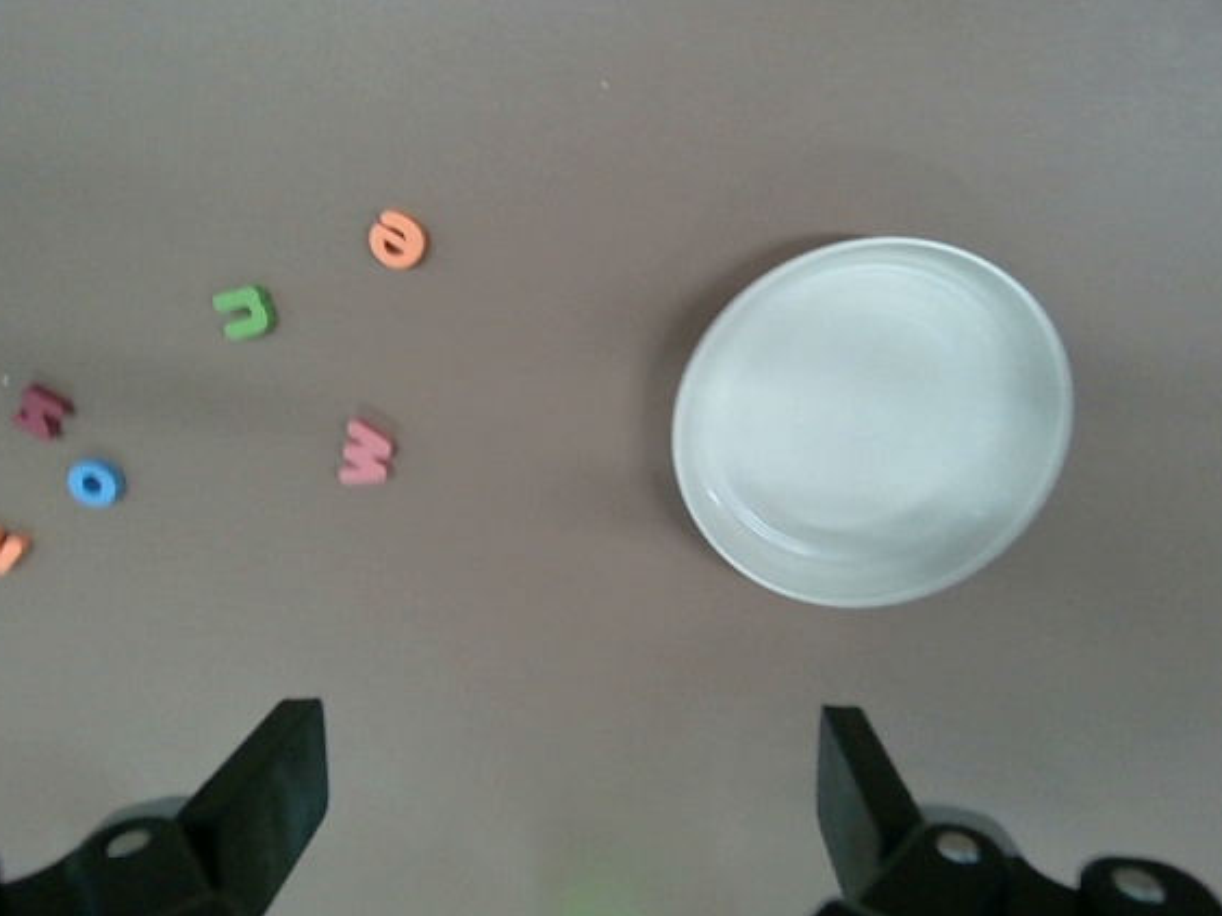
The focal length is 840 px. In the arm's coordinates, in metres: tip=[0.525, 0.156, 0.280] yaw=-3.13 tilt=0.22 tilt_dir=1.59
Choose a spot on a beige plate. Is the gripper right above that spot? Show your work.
Beige plate: at (873, 424)
Going straight down, the gripper lands at: (606, 352)
Error right in the image ≈ 0.140 m
Error up in the image ≈ -0.040 m
Image right, in the arm's axes = (cos(yaw), sin(yaw)) = (cos(-3.13), sin(-3.13)) = (-1.000, -0.012)
Image up, in the arm's axes = (-sin(yaw), cos(yaw)) = (0.012, -1.000)
Move = error right * image right + error up * image up = 0.140 * (-1.000, -0.012) + (-0.040) * (0.012, -1.000) = (-0.140, 0.038) m
Goal = tip + move = (0.525, 0.156) + (-0.140, 0.038) = (0.385, 0.194) m
Distance to move = sqrt((-0.140)^2 + 0.038^2) = 0.145 m
Lined up (within 0.02 m)? 0.145 >= 0.02, so no
